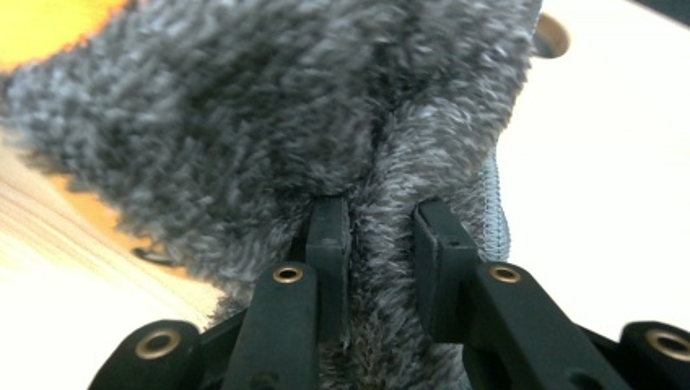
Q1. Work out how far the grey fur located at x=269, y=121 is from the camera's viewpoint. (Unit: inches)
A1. approximately 3.2 in

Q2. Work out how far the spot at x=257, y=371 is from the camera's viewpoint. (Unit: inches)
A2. approximately 1.9 in

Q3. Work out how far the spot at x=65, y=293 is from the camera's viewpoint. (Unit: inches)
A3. approximately 6.7 in

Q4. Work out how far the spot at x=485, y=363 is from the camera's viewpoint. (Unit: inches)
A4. approximately 2.7 in

